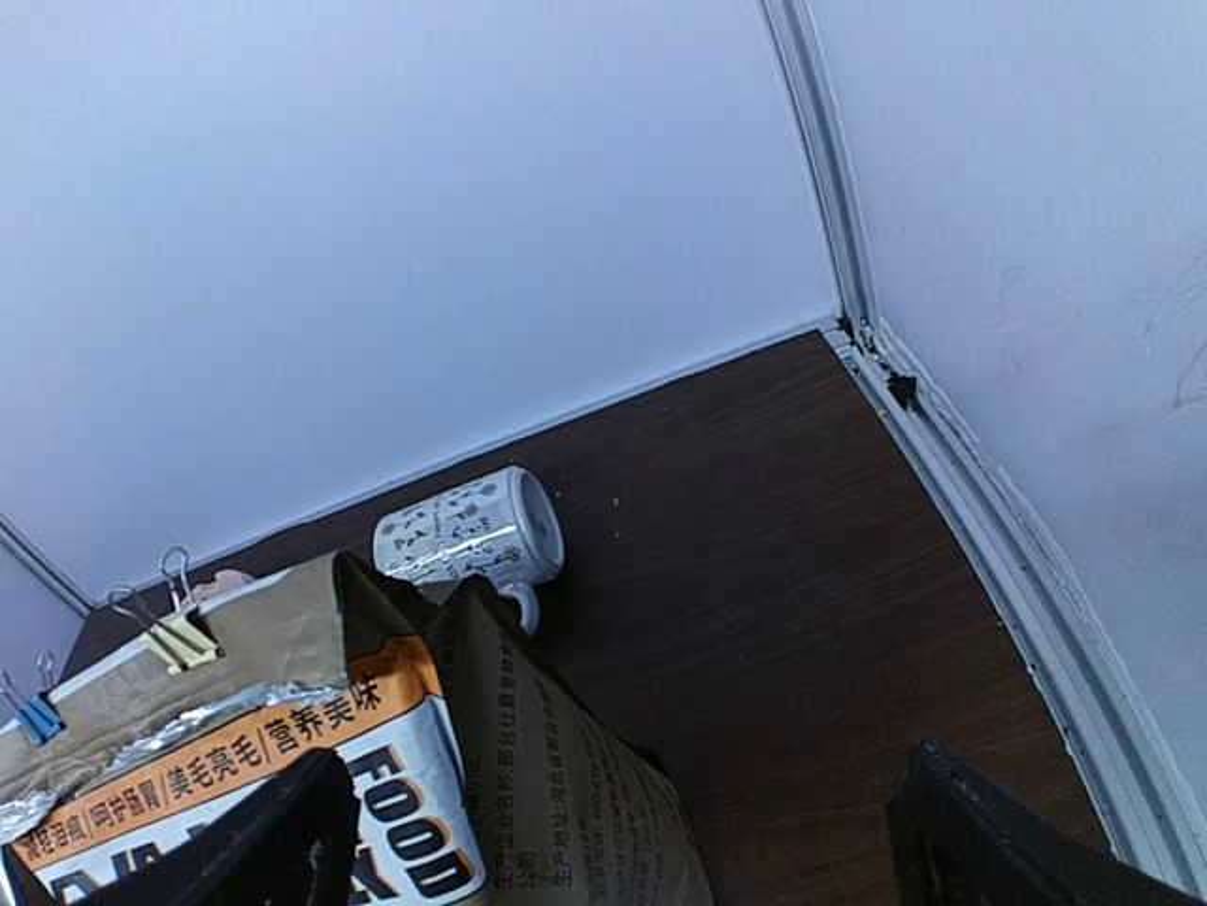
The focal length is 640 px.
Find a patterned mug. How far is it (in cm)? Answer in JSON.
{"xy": [493, 527], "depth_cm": 41.7}
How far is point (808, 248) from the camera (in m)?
0.557
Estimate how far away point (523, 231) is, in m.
0.530
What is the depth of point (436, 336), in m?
0.583
